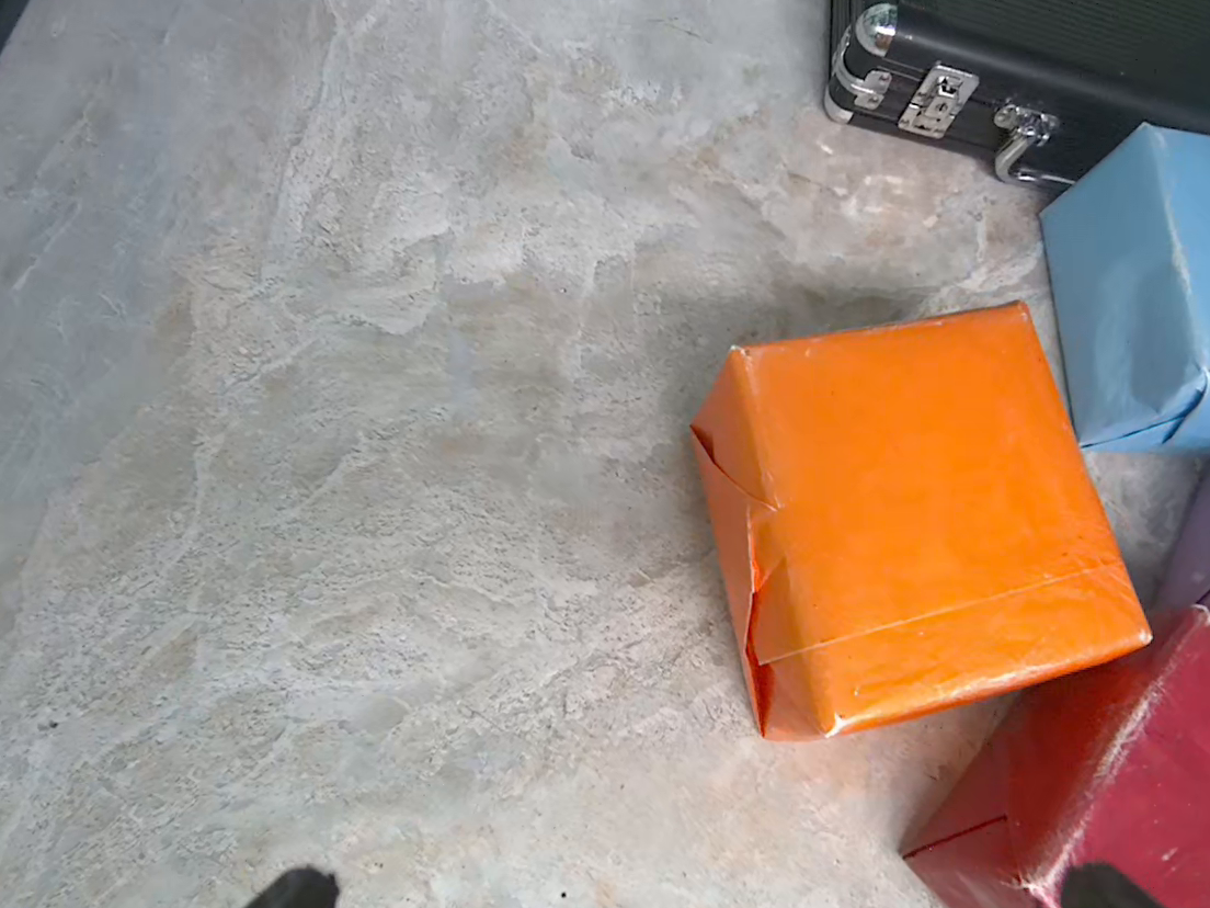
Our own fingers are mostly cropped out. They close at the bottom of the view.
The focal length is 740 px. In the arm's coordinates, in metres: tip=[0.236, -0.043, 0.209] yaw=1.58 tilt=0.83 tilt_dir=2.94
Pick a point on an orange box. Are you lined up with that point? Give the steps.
Orange box: pixel (910, 521)
Where the gripper would land if lowered straight down: (578, 795)
Error right in the image ≈ 0.107 m
Error up in the image ≈ 0.087 m
Image right, in the arm's axes = (cos(yaw), sin(yaw)) = (cos(1.58), sin(1.58)) = (-0.009, 1.000)
Image up, in the arm's axes = (-sin(yaw), cos(yaw)) = (-1.000, -0.009)
Move = error right × image right + error up × image up = 0.107 × (-0.009, 1.000) + 0.087 × (-1.000, -0.009) = (-0.088, 0.106) m
New position = tip + move = (0.236, -0.043) + (-0.088, 0.106) = (0.148, 0.063) m
Distance to move = √((-0.088)² + 0.106²) = 0.138 m
Lined up (within 0.02 m)? 0.138 ≥ 0.02, so no
